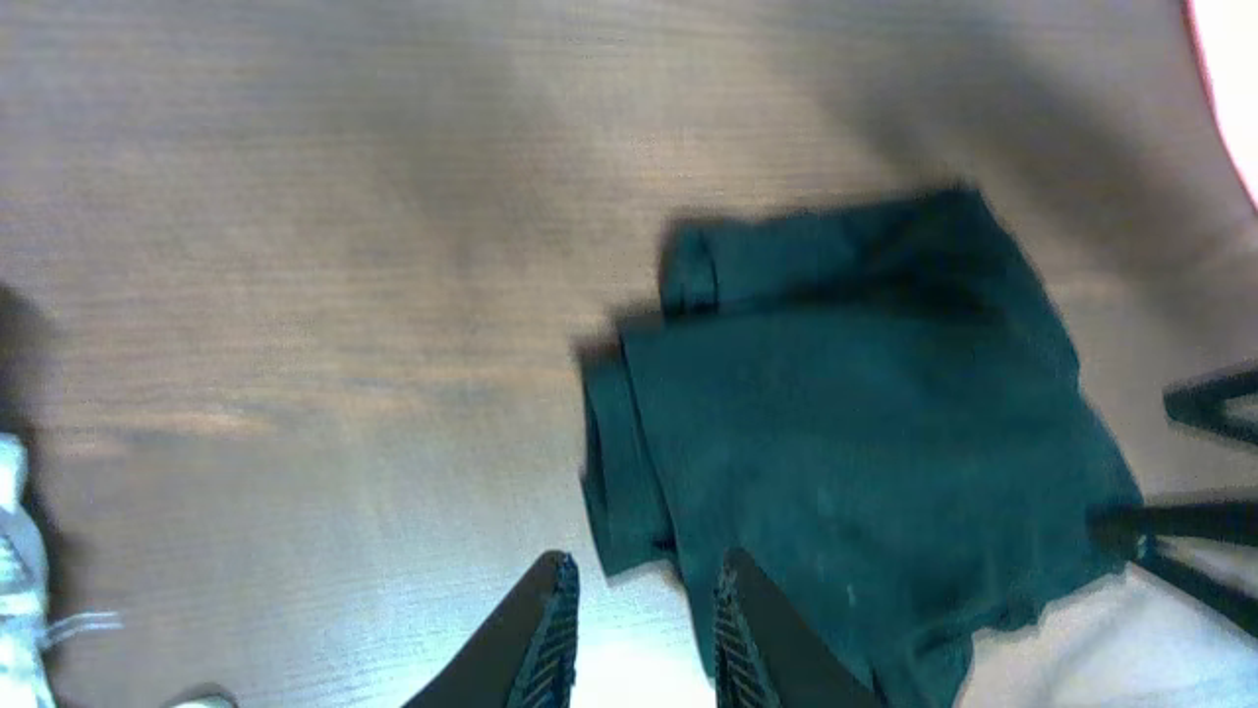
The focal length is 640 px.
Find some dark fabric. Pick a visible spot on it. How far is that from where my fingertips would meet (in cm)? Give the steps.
Where the fingertips would meet: pixel (627, 580), depth ≈ 9.5 cm
Dark fabric: pixel (846, 425), depth ≈ 33.1 cm
Forward = object depth − fingertip depth = 33.1 − 9.5 = 23.6 cm
Right of the fingertips ≈ 11.1 cm
Down from the fingertips ≈ 0.3 cm
Total distance = √(forward² + right² + down²) = √(23.6² + 11.1² + 0.3²) = 26.1 cm
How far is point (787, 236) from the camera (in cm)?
37.2
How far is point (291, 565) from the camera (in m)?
0.291
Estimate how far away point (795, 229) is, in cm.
37.4
